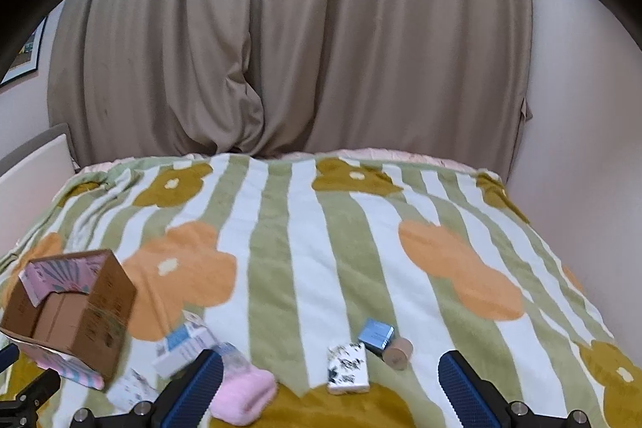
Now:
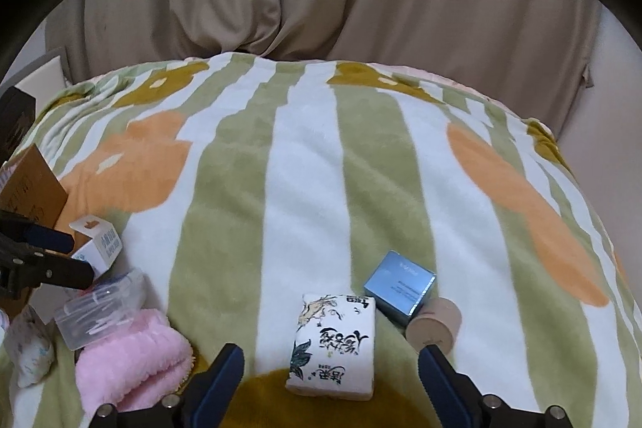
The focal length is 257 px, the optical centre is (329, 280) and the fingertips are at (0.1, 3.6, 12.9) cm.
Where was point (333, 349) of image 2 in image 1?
[347, 368]
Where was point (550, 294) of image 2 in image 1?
[469, 322]
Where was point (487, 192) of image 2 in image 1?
[425, 269]
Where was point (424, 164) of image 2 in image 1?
[384, 261]
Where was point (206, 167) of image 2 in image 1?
[253, 277]
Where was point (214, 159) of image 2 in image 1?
[258, 272]
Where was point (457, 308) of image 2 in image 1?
[409, 341]
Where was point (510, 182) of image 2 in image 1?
[443, 257]
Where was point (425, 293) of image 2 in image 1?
[389, 337]
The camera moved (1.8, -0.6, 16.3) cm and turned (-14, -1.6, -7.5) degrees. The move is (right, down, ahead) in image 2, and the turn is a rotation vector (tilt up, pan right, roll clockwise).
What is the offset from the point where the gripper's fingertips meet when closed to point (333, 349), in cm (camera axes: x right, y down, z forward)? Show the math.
Match in image 1: (347, 368)
Lens distortion: too large to triangulate
Estimated depth ≈ 13.9 cm
Right of the camera = (x - centre x) * depth / focal length = (333 - 329) * 13.9 / 257 = 0.2 cm
Down from the camera = (y - centre y) * depth / focal length = (349 - 280) * 13.9 / 257 = 3.7 cm
From the fingertips = (right, down, depth) - fingertips = (0.2, 3.7, 13.9) - (0.1, 3.6, 12.9) = (0.1, 0.1, 1.0) cm
Is that point where the fingertips would close? maybe
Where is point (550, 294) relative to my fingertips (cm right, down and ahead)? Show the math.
Match in image 1: (469, 322)
Lens distortion: too large to triangulate
Estimated depth ≈ 14.9 cm
Right of the camera ≈ 17.7 cm
Down from the camera ≈ 1.1 cm
From the fingertips = (right, down, depth) - fingertips = (17.7, 1.1, 14.9) - (0.1, 3.6, 12.9) = (17.6, -2.5, 2.0) cm
Is that point where the fingertips would close? no
